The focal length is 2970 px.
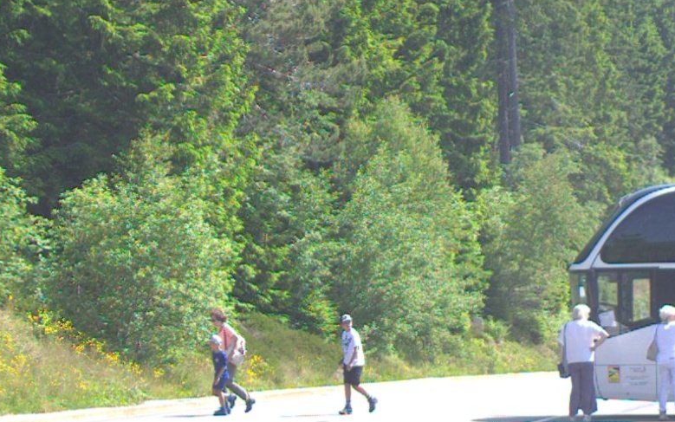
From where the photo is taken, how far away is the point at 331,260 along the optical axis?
79625 millimetres

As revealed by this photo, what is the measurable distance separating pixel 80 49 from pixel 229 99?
383 centimetres

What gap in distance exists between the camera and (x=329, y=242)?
3138 inches

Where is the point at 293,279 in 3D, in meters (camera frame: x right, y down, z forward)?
(-1.19, 1.80, 78.99)

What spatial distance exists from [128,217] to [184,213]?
1174 millimetres

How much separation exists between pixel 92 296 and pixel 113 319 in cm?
131

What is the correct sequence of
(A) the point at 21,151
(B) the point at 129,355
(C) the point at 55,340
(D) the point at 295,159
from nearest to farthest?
(C) the point at 55,340
(B) the point at 129,355
(A) the point at 21,151
(D) the point at 295,159

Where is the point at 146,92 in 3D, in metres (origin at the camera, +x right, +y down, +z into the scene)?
(-4.50, -2.77, 69.72)

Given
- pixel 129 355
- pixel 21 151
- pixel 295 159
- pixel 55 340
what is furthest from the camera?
pixel 295 159

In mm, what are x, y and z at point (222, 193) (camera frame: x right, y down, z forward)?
(-2510, -375, 64686)

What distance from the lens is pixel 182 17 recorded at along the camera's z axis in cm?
7023

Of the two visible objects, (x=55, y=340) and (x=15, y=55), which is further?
(x=15, y=55)

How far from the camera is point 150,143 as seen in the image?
6901 centimetres

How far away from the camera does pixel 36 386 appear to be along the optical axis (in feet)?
166

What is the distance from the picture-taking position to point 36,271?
6177 cm

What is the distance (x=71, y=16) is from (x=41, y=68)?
4022 millimetres

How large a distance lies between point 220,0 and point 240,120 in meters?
2.86

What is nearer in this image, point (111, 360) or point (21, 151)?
point (111, 360)

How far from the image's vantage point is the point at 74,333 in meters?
60.1

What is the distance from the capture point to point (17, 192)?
5998 centimetres

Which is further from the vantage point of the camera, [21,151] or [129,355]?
[21,151]

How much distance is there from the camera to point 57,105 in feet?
229

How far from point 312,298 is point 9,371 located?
30049 millimetres
